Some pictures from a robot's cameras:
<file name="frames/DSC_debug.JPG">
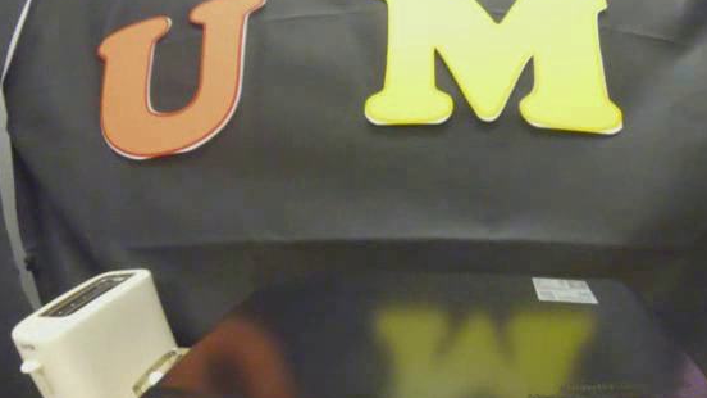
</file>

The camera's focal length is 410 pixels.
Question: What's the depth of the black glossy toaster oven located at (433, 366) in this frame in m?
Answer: 0.202 metres

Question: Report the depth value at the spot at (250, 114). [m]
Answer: 0.610 metres

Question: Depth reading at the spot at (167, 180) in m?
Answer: 0.630 metres

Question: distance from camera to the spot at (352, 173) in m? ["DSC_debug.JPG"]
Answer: 0.592 metres

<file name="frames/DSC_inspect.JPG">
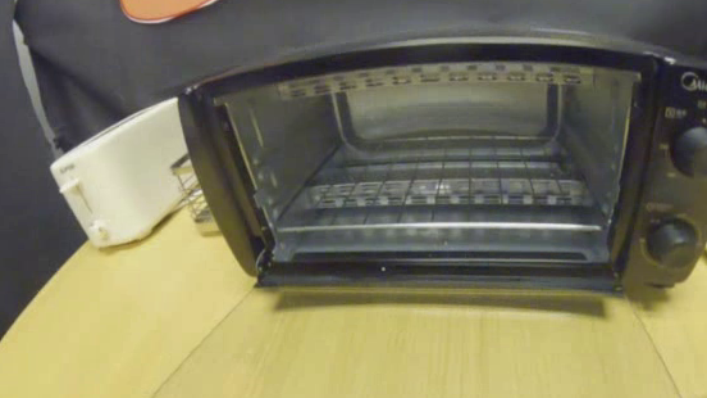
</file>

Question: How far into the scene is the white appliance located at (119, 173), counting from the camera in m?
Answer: 0.477 metres

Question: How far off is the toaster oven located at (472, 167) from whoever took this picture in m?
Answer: 0.414 metres

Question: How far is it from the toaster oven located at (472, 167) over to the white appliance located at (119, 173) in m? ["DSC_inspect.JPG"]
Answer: 0.427 metres

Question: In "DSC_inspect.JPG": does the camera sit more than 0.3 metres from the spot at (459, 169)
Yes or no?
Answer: yes

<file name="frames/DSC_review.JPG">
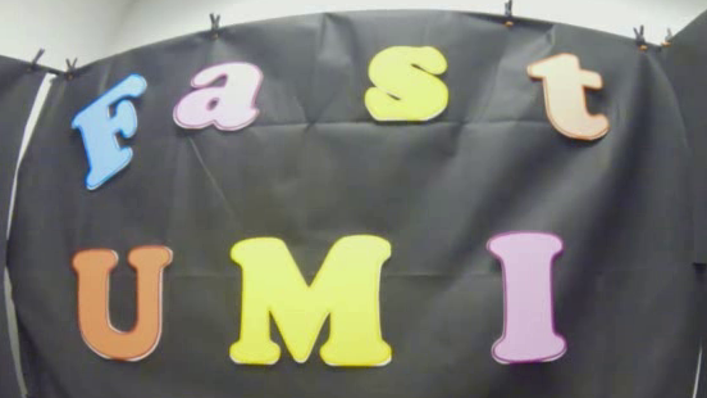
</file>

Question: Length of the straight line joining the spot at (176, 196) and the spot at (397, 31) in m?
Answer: 0.737 metres

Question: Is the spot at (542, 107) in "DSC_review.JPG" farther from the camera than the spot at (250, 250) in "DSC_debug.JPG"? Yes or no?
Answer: yes

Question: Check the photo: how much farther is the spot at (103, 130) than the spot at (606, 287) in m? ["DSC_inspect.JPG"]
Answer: 0.494 metres

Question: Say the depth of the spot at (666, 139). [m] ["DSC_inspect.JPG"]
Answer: 0.188 metres

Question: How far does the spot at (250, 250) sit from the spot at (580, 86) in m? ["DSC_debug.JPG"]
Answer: 0.566 metres

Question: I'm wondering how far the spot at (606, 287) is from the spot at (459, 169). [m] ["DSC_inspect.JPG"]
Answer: 0.209 metres

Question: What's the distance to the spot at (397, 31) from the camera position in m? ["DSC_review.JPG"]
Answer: 1.037 metres

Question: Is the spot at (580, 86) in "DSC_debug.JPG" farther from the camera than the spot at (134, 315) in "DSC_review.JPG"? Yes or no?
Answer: no

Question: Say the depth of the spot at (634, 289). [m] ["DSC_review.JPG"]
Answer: 0.759 metres

